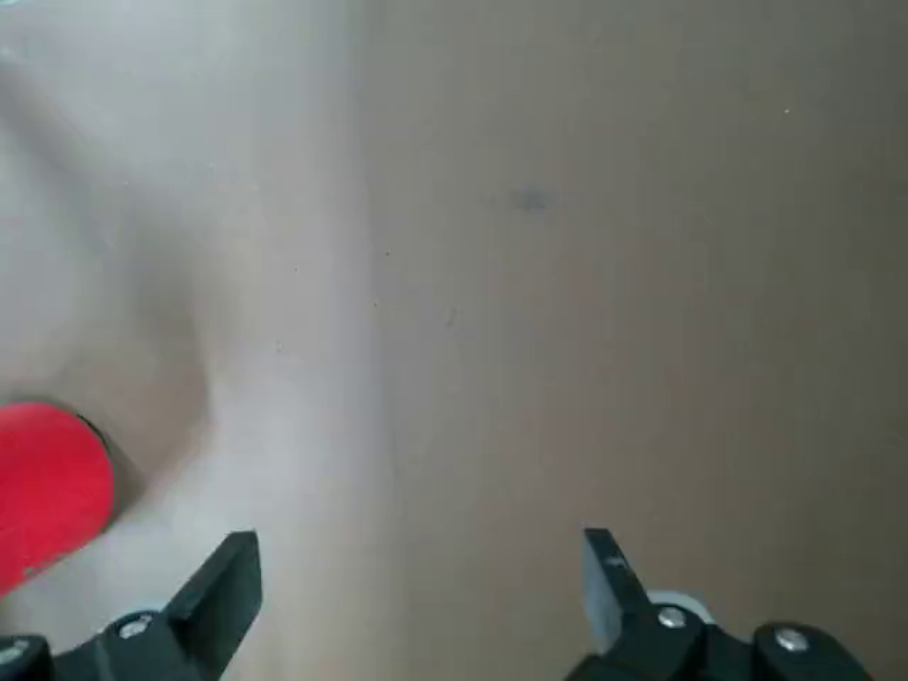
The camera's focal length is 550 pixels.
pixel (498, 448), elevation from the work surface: 0 inches
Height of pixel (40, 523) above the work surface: 4 inches
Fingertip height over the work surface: 18 inches
